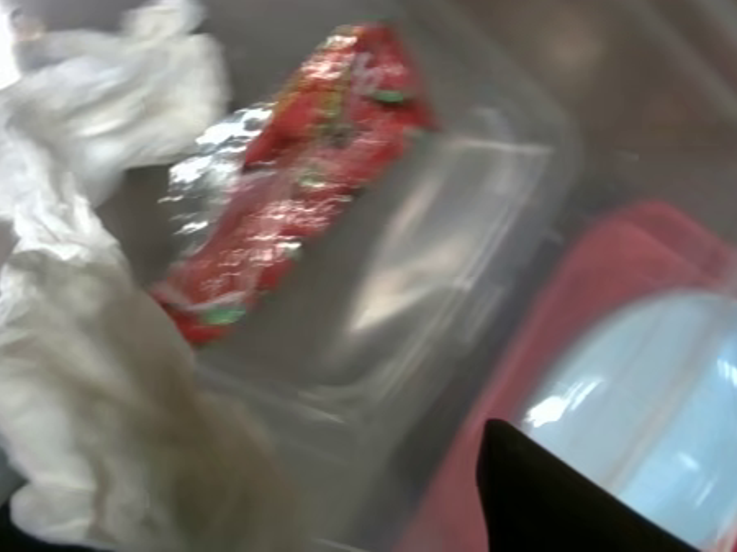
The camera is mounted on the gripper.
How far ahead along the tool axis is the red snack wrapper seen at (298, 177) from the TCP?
Roughly 12.0 centimetres

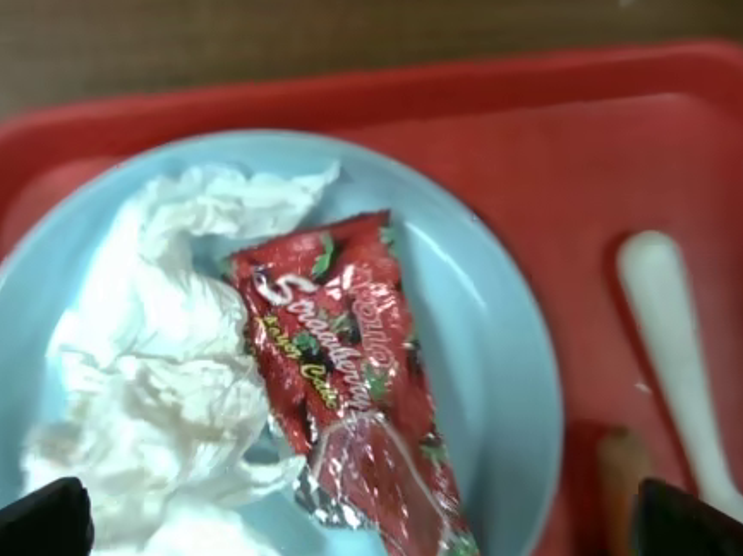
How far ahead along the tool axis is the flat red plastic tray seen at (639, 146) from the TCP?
Roughly 13.9 centimetres

